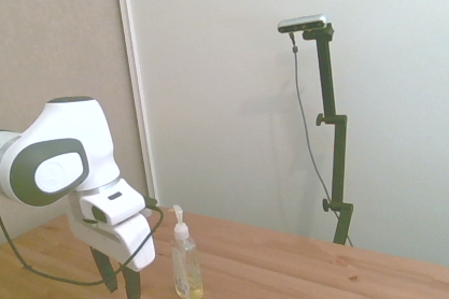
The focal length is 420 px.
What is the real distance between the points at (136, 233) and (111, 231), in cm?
5.4
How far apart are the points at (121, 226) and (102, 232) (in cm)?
7.3
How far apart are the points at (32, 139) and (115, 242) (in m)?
0.199
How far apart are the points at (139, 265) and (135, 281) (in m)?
0.078
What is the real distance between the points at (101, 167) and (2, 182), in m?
0.137
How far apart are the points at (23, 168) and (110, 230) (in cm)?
17.7
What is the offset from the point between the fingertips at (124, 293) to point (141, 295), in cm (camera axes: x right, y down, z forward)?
3.1, -0.7, -3.0
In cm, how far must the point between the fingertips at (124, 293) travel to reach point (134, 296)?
4.7
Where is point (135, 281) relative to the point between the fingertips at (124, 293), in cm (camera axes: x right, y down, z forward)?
2.2, -3.6, -5.1
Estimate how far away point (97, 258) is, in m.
0.727
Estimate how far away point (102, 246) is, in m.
0.673
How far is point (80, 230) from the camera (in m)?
0.722
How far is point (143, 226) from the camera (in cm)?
60.9
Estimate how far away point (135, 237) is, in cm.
59.8
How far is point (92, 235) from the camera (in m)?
0.690
